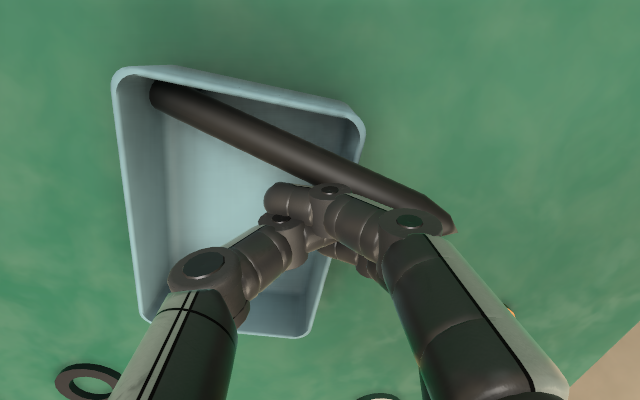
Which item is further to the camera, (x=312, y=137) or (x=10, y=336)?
(x=10, y=336)

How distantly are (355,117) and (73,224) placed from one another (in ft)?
0.61

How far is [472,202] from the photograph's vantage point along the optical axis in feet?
0.58

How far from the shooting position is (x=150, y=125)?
0.13 metres

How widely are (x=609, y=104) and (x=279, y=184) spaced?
0.616 ft

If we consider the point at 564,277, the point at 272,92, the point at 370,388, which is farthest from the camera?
the point at 370,388

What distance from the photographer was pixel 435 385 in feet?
0.15

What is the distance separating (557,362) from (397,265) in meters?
0.32

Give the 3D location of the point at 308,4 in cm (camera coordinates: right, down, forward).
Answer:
(-0.5, -9.0, 12.5)

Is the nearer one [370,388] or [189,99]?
[189,99]

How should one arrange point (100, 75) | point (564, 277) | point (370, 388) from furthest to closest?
point (370, 388) > point (564, 277) > point (100, 75)

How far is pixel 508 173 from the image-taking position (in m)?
0.17

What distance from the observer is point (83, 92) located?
0.14 metres

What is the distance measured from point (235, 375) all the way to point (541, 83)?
1.033 feet

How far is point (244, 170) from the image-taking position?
6.19 inches

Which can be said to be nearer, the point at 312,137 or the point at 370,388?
the point at 312,137

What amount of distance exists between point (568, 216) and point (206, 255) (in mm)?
227

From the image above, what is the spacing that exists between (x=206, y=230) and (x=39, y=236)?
107 mm

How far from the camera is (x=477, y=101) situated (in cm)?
14.8

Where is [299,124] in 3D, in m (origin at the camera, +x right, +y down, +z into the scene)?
(-0.011, -0.041, 0.147)

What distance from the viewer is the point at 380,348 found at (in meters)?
0.24

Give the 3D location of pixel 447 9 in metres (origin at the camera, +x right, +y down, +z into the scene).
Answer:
(0.060, -0.090, 0.128)

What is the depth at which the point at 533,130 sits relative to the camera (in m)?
0.16
